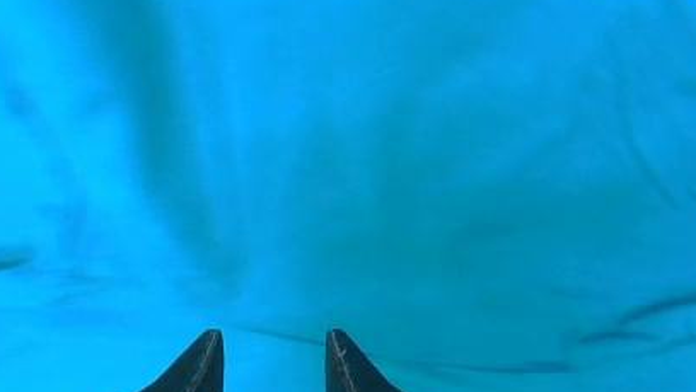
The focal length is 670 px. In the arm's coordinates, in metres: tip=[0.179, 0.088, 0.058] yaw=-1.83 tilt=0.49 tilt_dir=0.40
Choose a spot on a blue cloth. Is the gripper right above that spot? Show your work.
Blue cloth: at (469, 106)
Spot straight below the gripper: (326, 252)
Gap right in the picture ≈ 0.033 m
Gap up in the picture ≈ 0.045 m
Picture right, in the arm's axes = (cos(yaw), sin(yaw)) = (cos(-1.83), sin(-1.83)) = (-0.256, -0.967)
Picture up, in the arm's axes = (-sin(yaw), cos(yaw)) = (0.967, -0.256)
Move = gap right × picture right + gap up × picture up = 0.033 × (-0.256, -0.967) + 0.045 × (0.967, -0.256) = (0.035, -0.043) m
New position = tip + move = (0.179, 0.088) + (0.035, -0.043) = (0.214, 0.045) m
Distance to move = √(0.035² + (-0.043)²) = 0.055 m
Lined up (within 0.02 m)? 0.055 ≥ 0.02, so no
